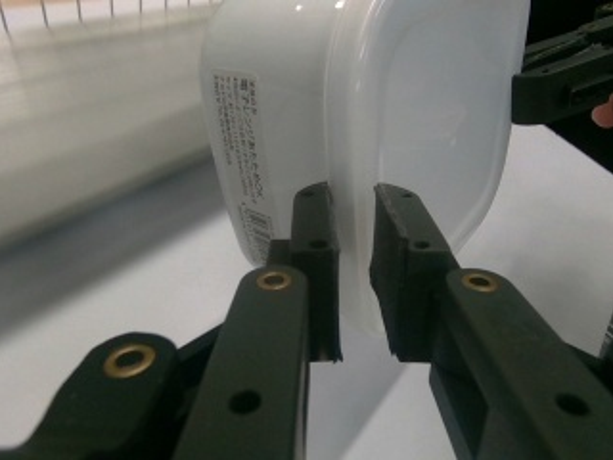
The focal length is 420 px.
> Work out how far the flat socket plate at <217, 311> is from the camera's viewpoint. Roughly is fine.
not in view
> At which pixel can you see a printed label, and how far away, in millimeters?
<242, 144>, 159 millimeters
